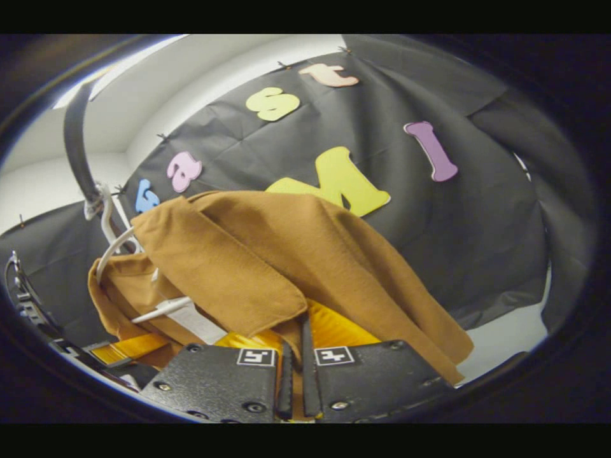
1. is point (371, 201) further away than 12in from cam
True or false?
True.
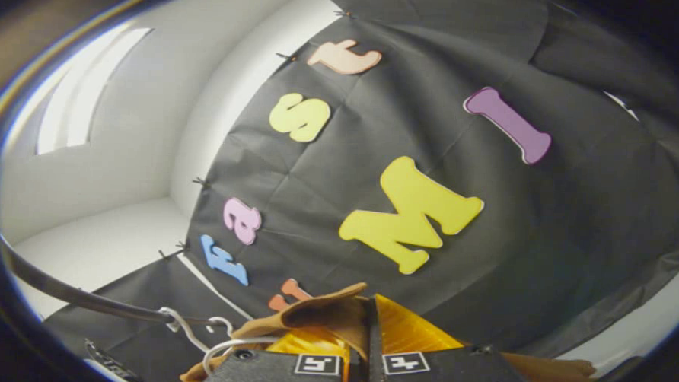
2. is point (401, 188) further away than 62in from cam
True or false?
False.
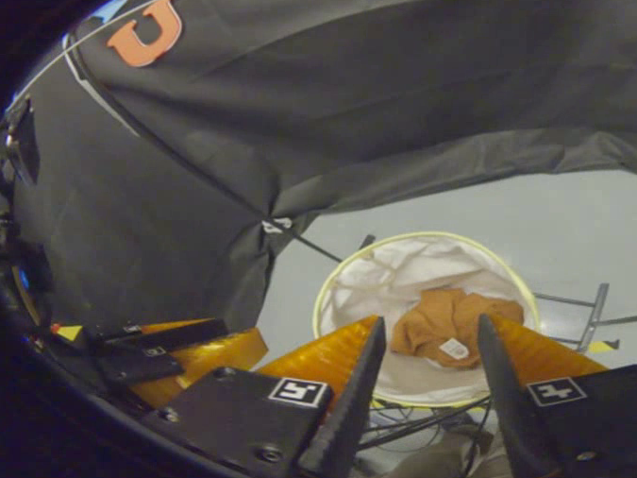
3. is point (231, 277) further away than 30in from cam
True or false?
True.
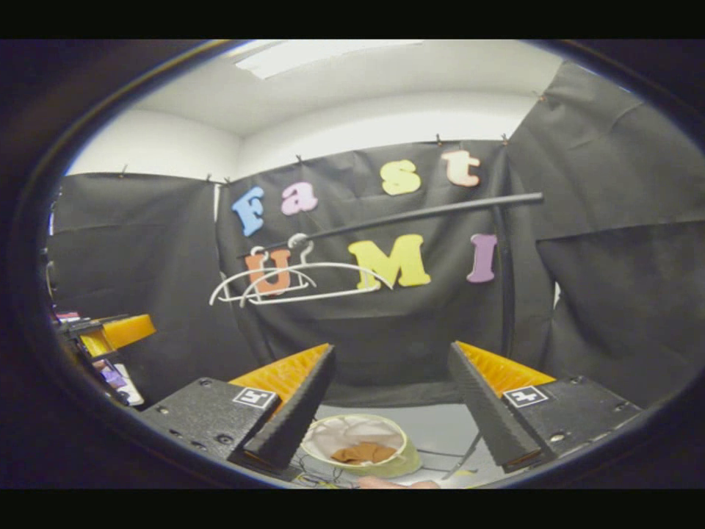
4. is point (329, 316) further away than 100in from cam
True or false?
False.
